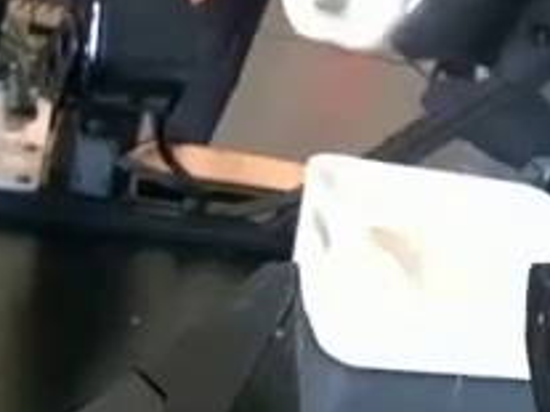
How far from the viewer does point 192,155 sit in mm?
708

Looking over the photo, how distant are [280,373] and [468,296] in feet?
1.437

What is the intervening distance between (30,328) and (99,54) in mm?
177

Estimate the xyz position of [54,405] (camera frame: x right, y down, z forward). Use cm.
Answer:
(-10.3, 9.4, 42.3)

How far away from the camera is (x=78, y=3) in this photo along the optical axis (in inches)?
21.84

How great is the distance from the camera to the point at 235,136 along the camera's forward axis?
2.667 metres

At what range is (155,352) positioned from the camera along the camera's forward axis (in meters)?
0.479

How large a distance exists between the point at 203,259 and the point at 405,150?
0.165 meters

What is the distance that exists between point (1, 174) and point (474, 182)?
0.325m

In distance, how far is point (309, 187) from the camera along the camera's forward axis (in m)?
0.566

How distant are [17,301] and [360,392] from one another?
0.196 meters

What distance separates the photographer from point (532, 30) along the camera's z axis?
196mm

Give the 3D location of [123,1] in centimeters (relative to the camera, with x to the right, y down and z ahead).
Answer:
(-9.3, -12.8, 53.9)

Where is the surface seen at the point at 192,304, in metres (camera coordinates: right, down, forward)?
(-0.048, 0.058, 0.529)

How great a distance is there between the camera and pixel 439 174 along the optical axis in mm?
613

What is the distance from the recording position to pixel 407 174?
0.602 metres

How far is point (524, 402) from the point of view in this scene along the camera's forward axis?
1.705ft
